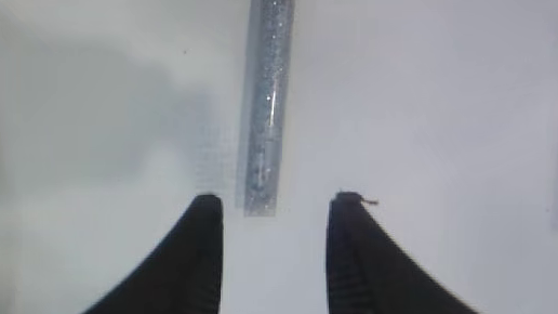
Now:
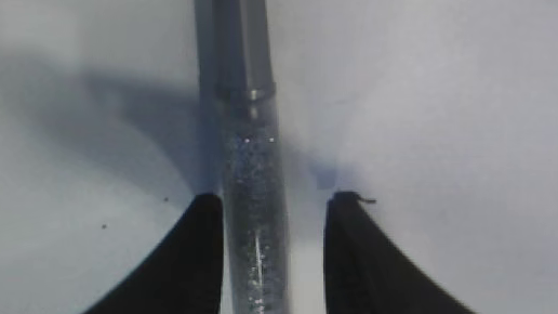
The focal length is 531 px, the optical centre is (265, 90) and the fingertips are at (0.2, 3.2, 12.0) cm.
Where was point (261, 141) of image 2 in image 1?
[285, 7]
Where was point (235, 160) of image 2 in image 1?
[268, 15]
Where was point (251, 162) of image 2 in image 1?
[277, 18]
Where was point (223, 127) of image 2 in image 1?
out of view
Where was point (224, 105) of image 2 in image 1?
out of view
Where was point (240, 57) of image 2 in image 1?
out of view
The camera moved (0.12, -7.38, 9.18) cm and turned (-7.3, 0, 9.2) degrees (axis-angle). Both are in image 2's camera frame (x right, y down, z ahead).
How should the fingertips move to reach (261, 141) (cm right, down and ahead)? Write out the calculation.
In image 1: (285, 7)
Lens distortion: small
Without the rotation = (285, 7) rotated by (7.3, 0, -9.2) degrees = (266, -66)
Disparity in y = -66 - 141 = -207 px
Pixels from centre = -66 - 90 = -156 px
Depth = (focal length * move down - pixels from centre * move ahead) / disparity = (531 * (-7.38) - (-156) * 9.18) / (-207) = (-3918.78 - (-1432.08)) / (-207) = -2486.7 / (-207) = 12.0 cm
Right of the camera = (x - centre x) * depth / focal length = (261 - 265) * 12.0 / 531 = -0.1 cm
Down from the camera = (y - centre y) * depth / focal length = (141 - 90) * 12.0 / 531 = 1.2 cm
Offset = (right, down, depth) - fingertips = (-0.1, 1.2, 12.0) - (0.2, 3.2, 12.0) = (-0.3, -2.0, 0.0) cm
Is that point where the fingertips would close? no
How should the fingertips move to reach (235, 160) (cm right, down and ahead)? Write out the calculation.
In image 1: (268, 15)
Lens distortion: small
Without the rotation = (268, 15) rotated by (7.3, 0, -9.2) degrees = (250, -55)
Disparity in y = -55 - 160 = -215 px
Pixels from centre = -55 - 90 = -145 px
Depth = (focal length * move down - pixels from centre * move ahead) / disparity = (531 * (-7.38) - (-145) * 9.18) / (-215) = (-3918.78 - (-1331.1)) / (-215) = -2587.68 / (-215) = 12.0 cm
Right of the camera = (x - centre x) * depth / focal length = (235 - 265) * 12.0 / 531 = -0.7 cm
Down from the camera = (y - centre y) * depth / focal length = (160 - 90) * 12.0 / 531 = 1.6 cm
Offset = (right, down, depth) - fingertips = (-0.7, 1.6, 12.0) - (0.2, 3.2, 12.0) = (-0.9, -1.6, 0.0) cm
Is that point where the fingertips would close? maybe
